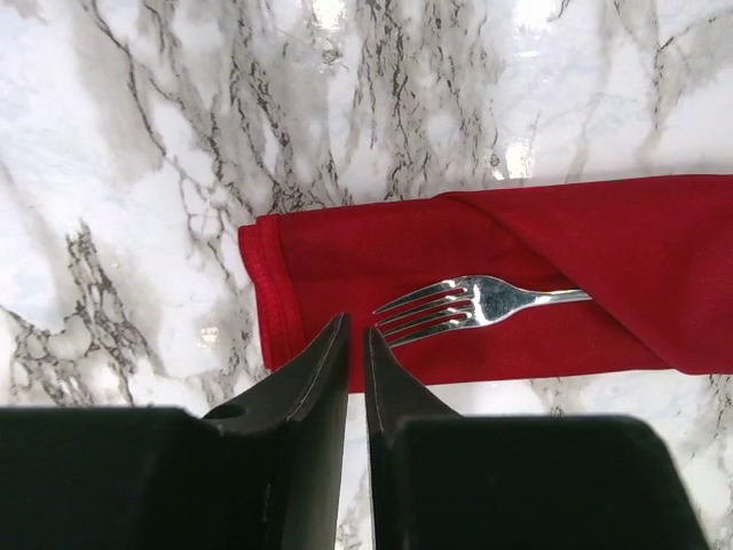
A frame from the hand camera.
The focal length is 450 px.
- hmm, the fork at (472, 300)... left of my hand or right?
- right
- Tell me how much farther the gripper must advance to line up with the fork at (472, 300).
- roughly 2.8 cm
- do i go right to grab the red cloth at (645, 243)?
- yep
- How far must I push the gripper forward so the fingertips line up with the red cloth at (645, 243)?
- roughly 3.3 cm
